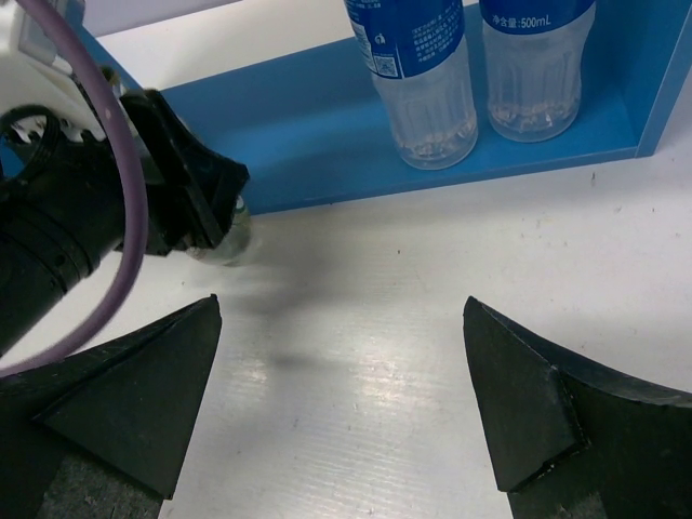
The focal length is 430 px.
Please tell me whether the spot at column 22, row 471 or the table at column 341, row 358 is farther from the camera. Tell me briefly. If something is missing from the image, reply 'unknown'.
Looks like the table at column 341, row 358.
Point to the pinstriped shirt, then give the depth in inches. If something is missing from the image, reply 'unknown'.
unknown
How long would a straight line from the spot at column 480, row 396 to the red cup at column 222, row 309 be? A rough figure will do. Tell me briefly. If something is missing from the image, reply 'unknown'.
unknown
